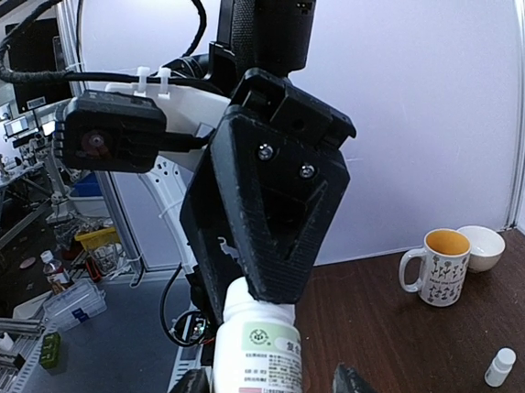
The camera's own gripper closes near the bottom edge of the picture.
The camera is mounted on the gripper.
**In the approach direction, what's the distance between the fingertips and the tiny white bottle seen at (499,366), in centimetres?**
Along where the gripper points, the separation between its tips and the tiny white bottle seen at (499,366) is 14.0 centimetres.

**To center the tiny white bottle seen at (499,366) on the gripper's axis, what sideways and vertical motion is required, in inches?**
The in-plane displacement from the gripper axis to the tiny white bottle seen at (499,366) amounts to 12.6 inches to the right and 8.9 inches down.

